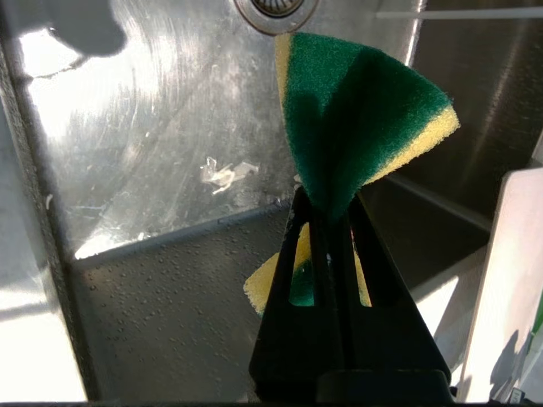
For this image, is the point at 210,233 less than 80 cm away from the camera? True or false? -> True
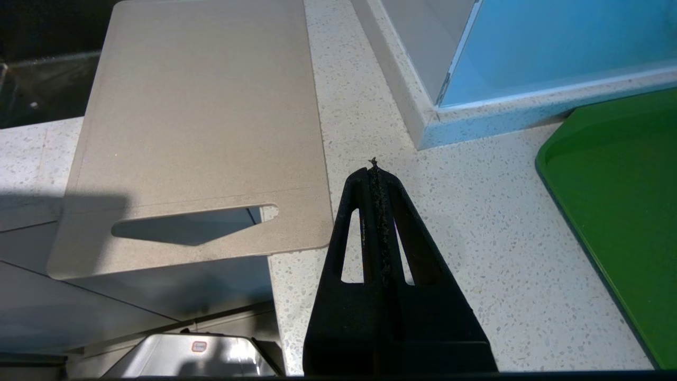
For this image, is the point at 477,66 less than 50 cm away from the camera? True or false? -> True
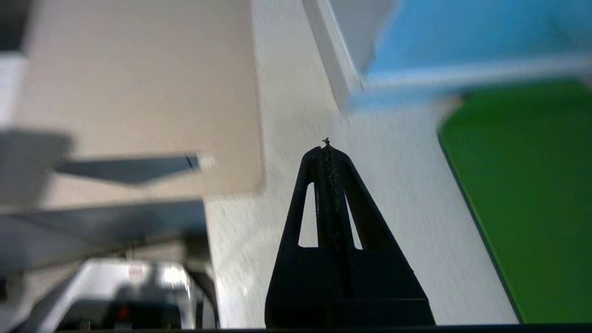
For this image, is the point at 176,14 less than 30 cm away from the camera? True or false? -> False
